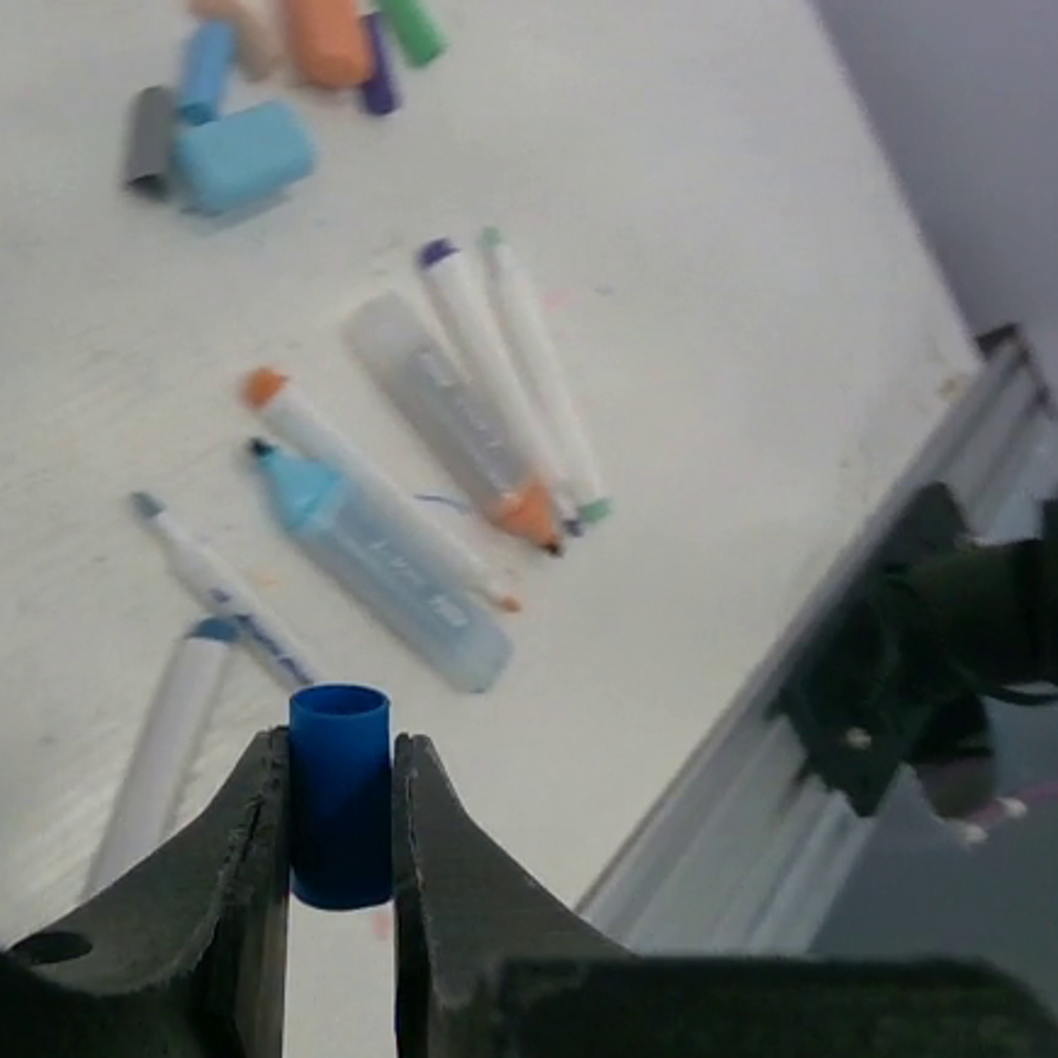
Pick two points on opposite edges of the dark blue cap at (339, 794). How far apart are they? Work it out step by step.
True size ≈ 3.3 cm
Edges: (339, 684), (339, 910)
Apparent size = 910 − 684 = 226 px
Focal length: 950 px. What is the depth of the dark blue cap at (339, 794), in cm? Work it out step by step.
Distance from the camera = focal length × true size / apparent size = 950 × 3.3 / 226 = 13.9 cm
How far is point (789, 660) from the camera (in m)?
0.40
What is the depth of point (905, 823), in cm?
42.2
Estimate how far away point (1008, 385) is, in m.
0.59
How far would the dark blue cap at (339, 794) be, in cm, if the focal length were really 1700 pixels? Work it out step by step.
Distance from the camera = focal length × true size / apparent size = 1700 × 3.3 / 226 = 24.8 cm
